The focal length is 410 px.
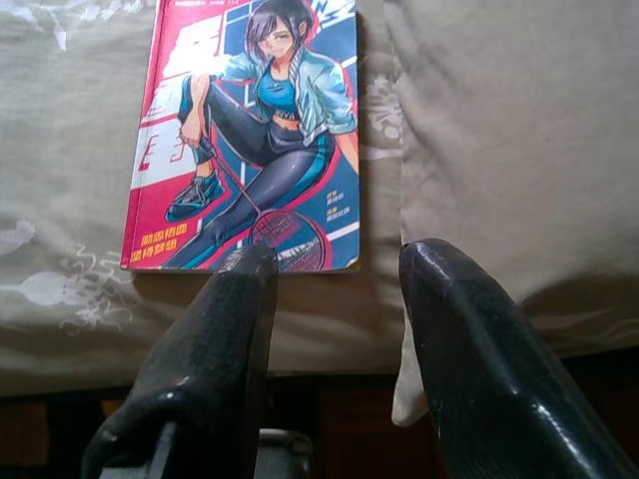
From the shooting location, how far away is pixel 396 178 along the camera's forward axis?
279 mm

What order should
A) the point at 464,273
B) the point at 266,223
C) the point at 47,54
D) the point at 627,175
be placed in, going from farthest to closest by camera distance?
the point at 47,54 → the point at 266,223 → the point at 627,175 → the point at 464,273

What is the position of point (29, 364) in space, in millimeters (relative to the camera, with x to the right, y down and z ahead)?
(-211, 96, 294)

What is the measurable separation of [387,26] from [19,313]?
1.079ft

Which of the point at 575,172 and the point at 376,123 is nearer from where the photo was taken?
the point at 575,172

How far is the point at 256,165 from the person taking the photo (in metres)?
0.280

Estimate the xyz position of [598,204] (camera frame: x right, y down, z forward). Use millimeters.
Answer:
(128, -14, 178)

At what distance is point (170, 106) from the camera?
0.964 feet

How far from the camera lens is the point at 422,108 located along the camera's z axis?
0.796ft

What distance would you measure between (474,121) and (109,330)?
0.908ft

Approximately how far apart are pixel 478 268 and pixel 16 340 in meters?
0.330

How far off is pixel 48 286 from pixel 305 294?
0.180 m

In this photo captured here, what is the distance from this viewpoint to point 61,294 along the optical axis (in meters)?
0.279

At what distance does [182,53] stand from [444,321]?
304mm

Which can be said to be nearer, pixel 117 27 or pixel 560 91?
pixel 560 91

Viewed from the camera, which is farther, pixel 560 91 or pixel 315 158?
pixel 315 158

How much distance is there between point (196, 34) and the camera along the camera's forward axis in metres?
0.308

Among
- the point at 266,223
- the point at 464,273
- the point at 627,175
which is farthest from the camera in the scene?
the point at 266,223

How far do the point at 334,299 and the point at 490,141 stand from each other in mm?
137

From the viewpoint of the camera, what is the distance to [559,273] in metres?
0.181

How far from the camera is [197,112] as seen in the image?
0.956ft

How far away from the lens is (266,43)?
0.999ft

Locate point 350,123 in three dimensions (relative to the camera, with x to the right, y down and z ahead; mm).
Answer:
(25, -78, 282)
